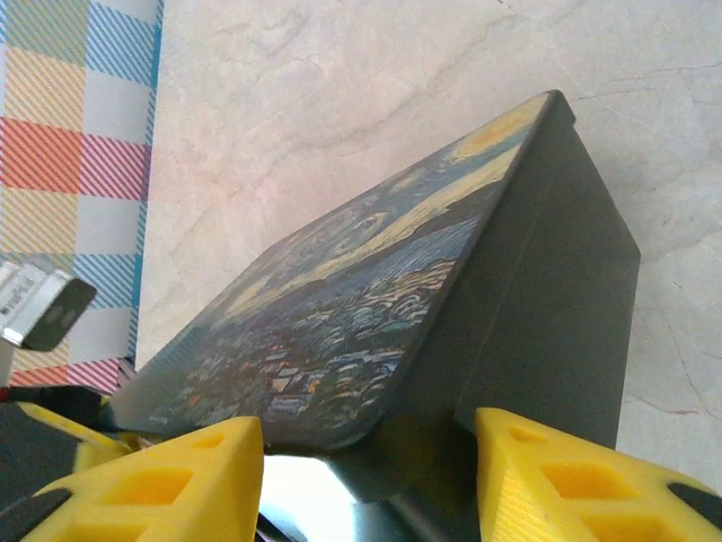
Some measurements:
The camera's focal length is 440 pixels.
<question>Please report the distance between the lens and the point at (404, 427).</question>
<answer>8.4 cm</answer>
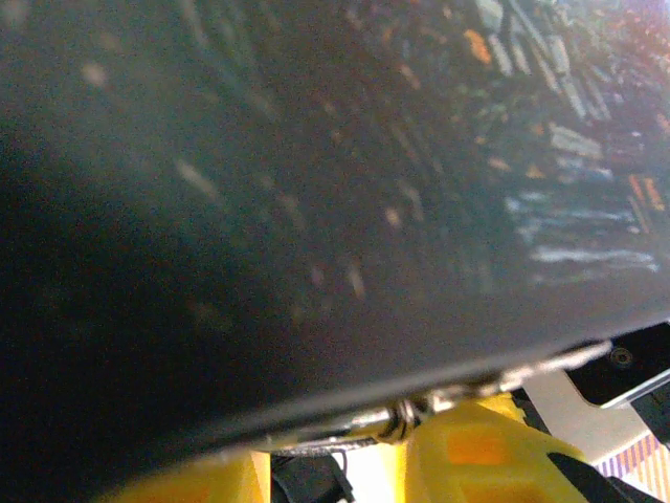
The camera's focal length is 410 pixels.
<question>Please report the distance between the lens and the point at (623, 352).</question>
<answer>15.5 cm</answer>
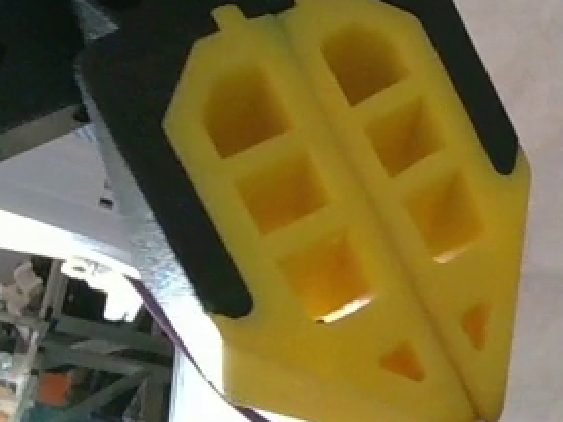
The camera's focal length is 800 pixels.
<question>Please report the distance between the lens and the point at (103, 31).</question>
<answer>10.7 cm</answer>
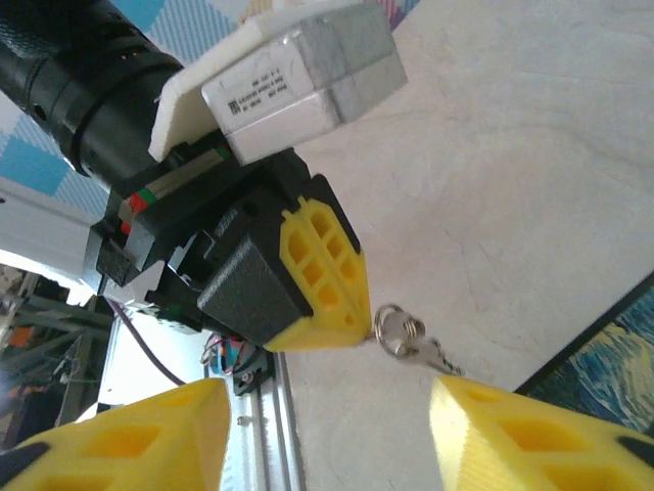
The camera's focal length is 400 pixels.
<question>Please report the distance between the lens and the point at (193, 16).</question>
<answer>55.4 cm</answer>
